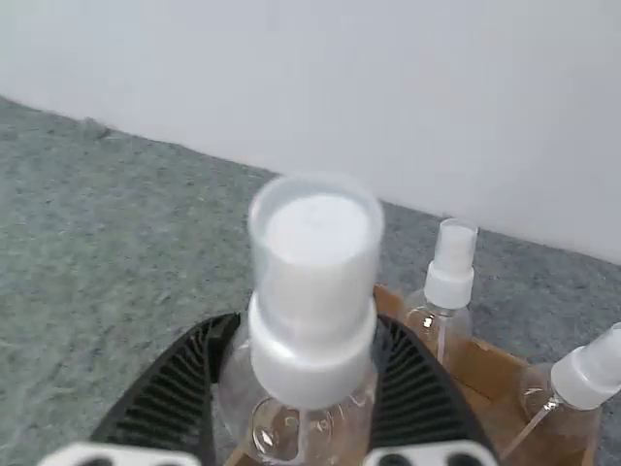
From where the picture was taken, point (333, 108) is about 425 millimeters away.
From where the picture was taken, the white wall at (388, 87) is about 391 millimeters away.
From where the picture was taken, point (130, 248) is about 385 millimeters away.
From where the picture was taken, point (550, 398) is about 231 millimeters away.
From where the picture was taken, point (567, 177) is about 387 millimeters away.
